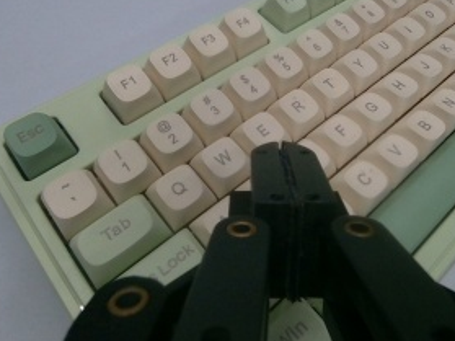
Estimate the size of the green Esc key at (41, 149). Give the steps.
True size ≈ 1.9 cm
Endpoints: (24, 118), (52, 167)
Size in pixels = √((52 - 24)² + (167 - 118)²) = 56 px
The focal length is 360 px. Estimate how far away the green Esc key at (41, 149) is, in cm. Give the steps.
Distance from the camera = focal length · true size / size in pixels = 360 · 1.9 / 56 = 12.2 cm
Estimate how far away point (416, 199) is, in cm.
12.3
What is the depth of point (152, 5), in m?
0.221
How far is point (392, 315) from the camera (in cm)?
4.9
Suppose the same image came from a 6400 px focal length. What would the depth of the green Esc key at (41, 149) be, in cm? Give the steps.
Distance from the camera = focal length · true size / size in pixels = 6400 · 1.9 / 56 = 217.1 cm
